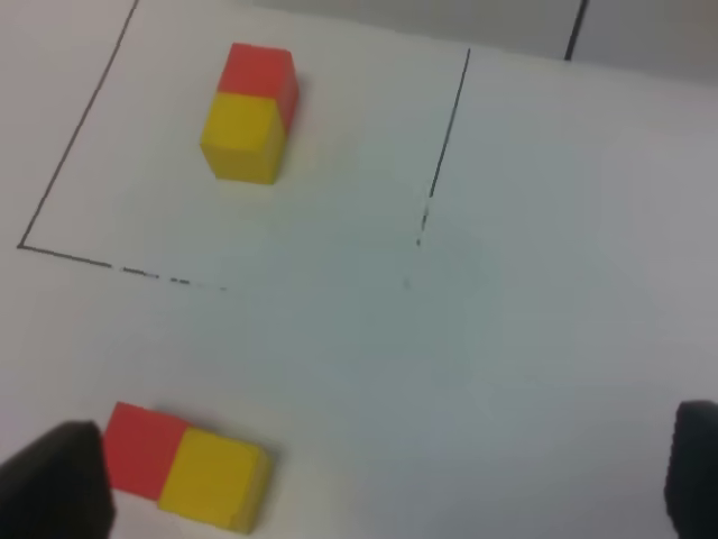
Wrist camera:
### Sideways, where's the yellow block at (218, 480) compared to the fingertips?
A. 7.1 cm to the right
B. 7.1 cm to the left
B. 7.1 cm to the left

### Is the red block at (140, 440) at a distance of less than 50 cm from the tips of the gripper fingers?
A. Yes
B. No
A. Yes

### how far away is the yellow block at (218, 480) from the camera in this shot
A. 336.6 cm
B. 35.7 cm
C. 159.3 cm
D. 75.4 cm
B. 35.7 cm

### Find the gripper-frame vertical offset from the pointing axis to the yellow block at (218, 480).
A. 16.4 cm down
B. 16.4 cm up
A. 16.4 cm down

